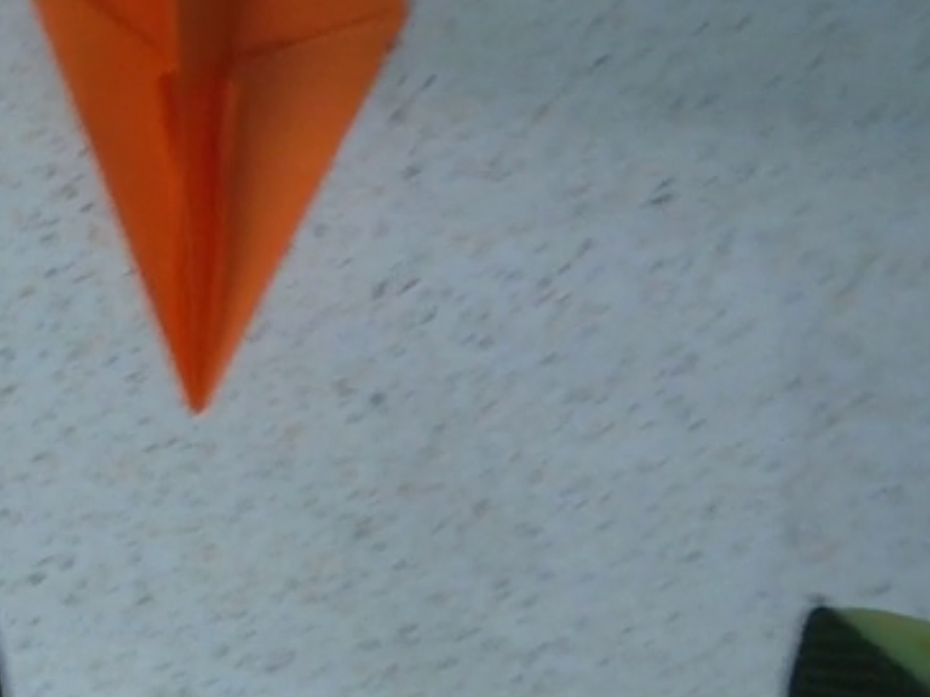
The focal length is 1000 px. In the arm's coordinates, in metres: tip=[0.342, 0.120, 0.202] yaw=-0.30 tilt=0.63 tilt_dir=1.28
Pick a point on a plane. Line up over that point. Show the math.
Plane: at (210, 49)
Spot straight below the gripper: (400, 527)
Gap right in the image ≈ -0.051 m
Gap up in the image ≈ 0.135 m
Image right, in the arm's axes = (cos(yaw), sin(yaw)) = (cos(-0.30), sin(-0.30)) = (0.955, -0.296)
Image up, in the arm's axes = (-sin(yaw), cos(yaw)) = (0.296, 0.955)
Move = gap right × image right + gap up × image up = -0.051 × (0.955, -0.296) + 0.135 × (0.296, 0.955) = (-0.009, 0.144) m
Goal = tip + move = (0.342, 0.120) + (-0.009, 0.144) = (0.333, 0.264) m
Distance to move = √((-0.009)² + 0.144²) = 0.144 m
Already lined up (within 0.02 m)? 0.144 ≥ 0.02, so no
